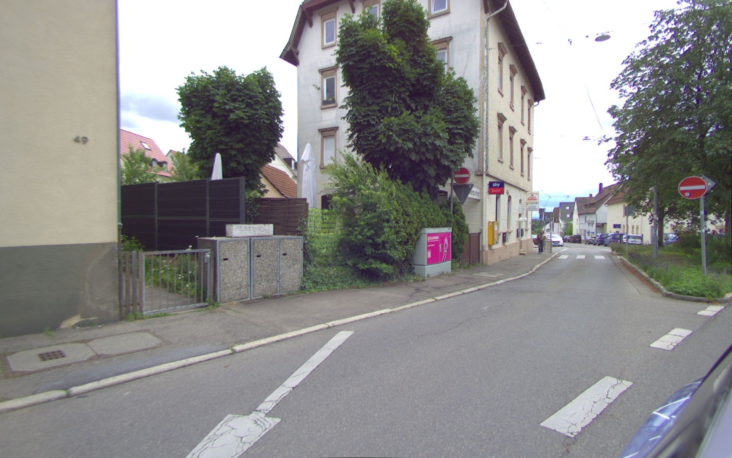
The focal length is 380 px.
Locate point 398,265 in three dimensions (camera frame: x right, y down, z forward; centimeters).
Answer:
(114, 118, 1152)

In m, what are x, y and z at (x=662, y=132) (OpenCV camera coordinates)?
(11.57, -3.42, 14.54)

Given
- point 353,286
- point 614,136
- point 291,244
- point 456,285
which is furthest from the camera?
point 614,136

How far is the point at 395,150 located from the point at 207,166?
10.6 meters

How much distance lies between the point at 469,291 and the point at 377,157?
17.4 feet

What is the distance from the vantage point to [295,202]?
31.6 ft

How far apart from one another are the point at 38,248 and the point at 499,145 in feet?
58.2

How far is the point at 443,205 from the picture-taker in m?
14.0

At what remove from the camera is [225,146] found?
1756 cm

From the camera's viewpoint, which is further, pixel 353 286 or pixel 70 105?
pixel 353 286

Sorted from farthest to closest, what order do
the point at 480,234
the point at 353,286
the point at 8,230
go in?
1. the point at 480,234
2. the point at 353,286
3. the point at 8,230

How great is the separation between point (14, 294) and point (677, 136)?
20.9m

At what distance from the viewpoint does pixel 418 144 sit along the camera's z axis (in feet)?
39.1

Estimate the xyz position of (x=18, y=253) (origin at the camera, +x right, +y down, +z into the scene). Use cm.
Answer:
(-466, 39, 515)

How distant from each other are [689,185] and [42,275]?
570 inches

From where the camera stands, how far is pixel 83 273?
5718 millimetres

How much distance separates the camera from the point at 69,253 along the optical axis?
5.58 metres

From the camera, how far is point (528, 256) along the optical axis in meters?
21.1

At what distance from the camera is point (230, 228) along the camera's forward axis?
7.93m

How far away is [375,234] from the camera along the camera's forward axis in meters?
10.4

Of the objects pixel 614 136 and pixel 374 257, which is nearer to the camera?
pixel 374 257

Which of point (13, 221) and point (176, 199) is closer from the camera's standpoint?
point (13, 221)

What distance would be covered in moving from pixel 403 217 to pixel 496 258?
8425 mm
